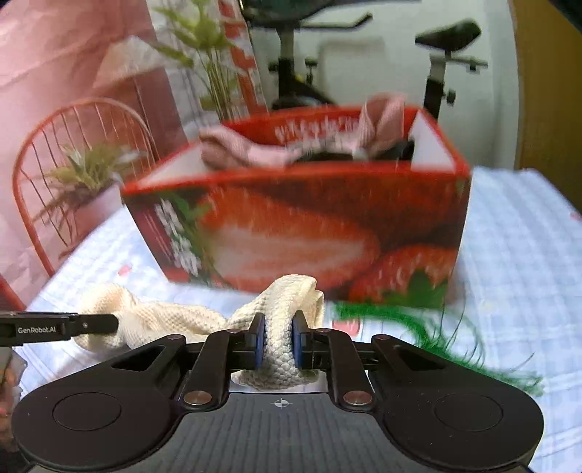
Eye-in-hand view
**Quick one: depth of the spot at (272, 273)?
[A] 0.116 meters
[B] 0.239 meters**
B

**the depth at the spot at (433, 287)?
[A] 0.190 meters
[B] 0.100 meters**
A

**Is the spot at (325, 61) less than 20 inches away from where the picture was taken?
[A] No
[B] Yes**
A

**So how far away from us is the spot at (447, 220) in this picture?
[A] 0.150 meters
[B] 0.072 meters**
A

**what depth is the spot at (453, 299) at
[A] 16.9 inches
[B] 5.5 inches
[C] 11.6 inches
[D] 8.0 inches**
D

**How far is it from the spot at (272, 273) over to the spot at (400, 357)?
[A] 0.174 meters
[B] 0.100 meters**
A

